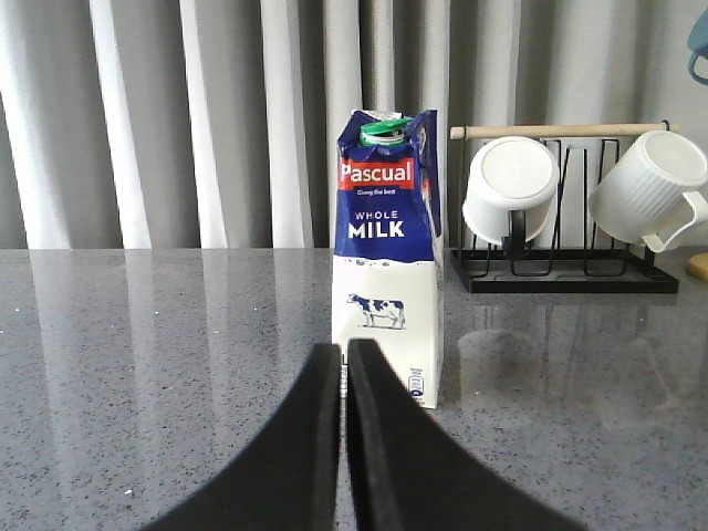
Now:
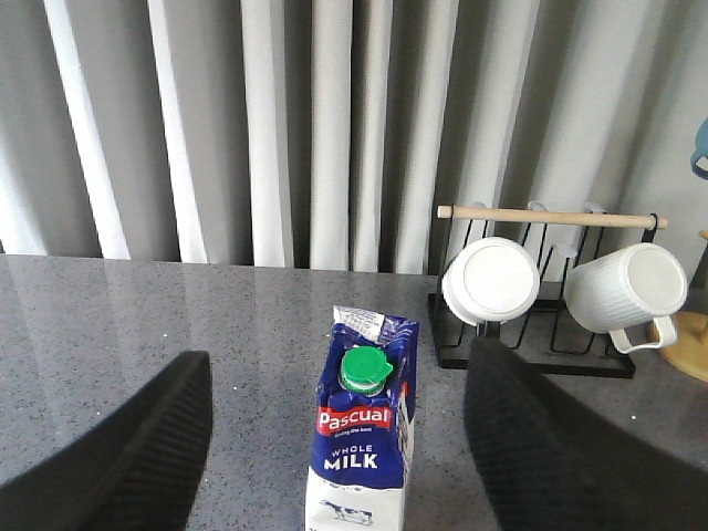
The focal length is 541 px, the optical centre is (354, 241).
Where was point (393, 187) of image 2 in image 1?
hidden
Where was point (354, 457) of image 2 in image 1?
[379, 225]
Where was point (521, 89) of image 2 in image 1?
[518, 42]
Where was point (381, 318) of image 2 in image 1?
[398, 116]
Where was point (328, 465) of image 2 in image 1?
[352, 231]
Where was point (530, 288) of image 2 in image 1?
[549, 175]
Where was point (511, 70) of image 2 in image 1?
[506, 21]
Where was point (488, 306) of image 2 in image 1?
[509, 194]
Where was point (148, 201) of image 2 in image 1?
[171, 188]
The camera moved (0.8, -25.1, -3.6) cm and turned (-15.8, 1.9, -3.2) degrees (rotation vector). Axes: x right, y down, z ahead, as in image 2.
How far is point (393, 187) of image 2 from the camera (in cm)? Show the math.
Match in image 1: hidden, so can't triangulate
Depth ~ 76.8 cm
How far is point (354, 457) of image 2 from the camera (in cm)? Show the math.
Match in image 1: (379, 225)
Lens distortion: small
Corrected for the turn = (379, 225) rotated by (15.8, -1.9, 3.2) degrees = (367, 72)
Disparity in y = 72 - 457 = -385 px
Pixels from centre = 72 - 241 = -169 px
Depth = (focal length * move down - pixels from centre * move ahead) / disparity = (541 * (-25.1) - (-169) * (-3.6)) / (-385) = (-13579.1 - 608.4) / (-385) = -14187.5 / (-385) = 36.9 cm
